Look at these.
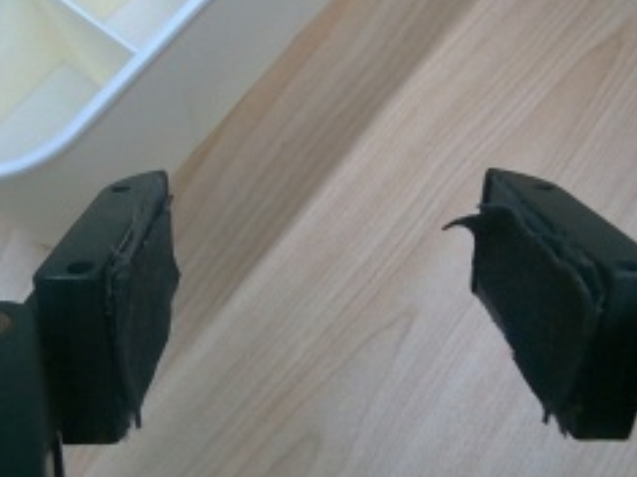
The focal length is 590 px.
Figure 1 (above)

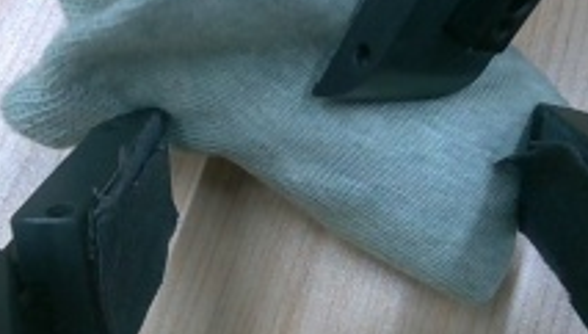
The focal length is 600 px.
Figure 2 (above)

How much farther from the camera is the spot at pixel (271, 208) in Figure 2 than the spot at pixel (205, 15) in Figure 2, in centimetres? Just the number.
2.7
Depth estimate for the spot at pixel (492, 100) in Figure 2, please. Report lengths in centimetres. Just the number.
9.5
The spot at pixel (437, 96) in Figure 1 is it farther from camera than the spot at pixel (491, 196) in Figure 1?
Yes.
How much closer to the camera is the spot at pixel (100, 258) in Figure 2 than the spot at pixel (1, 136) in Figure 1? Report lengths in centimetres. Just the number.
12.7
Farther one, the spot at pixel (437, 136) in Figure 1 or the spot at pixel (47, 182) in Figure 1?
spot at pixel (437, 136) in Figure 1
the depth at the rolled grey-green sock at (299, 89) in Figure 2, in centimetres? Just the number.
9.8
